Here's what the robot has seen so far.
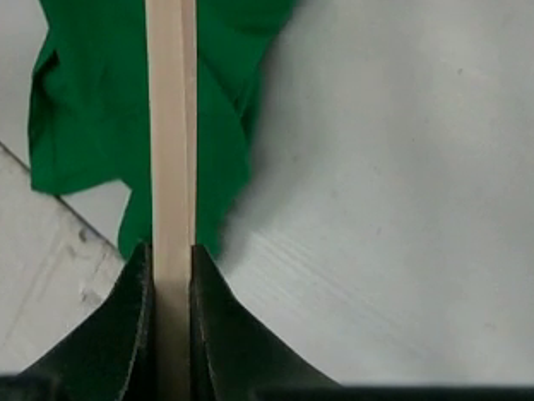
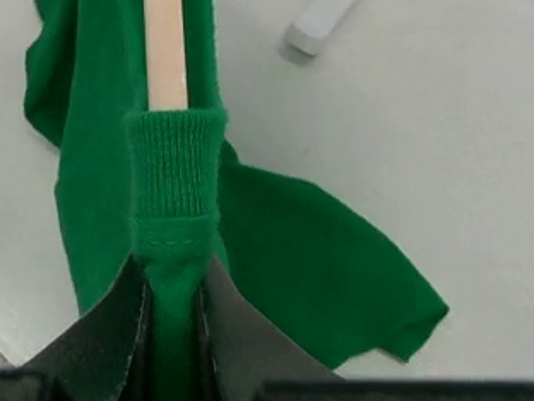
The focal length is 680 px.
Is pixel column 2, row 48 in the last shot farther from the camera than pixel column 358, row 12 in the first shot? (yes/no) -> Yes
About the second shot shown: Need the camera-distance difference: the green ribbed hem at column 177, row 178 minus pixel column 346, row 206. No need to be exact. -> Roughly -402 mm
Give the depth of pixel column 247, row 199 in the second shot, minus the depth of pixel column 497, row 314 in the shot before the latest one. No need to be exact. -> 169 mm
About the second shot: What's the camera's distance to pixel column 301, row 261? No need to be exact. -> Roughly 497 mm
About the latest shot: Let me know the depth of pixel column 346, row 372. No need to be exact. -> Roughly 485 mm
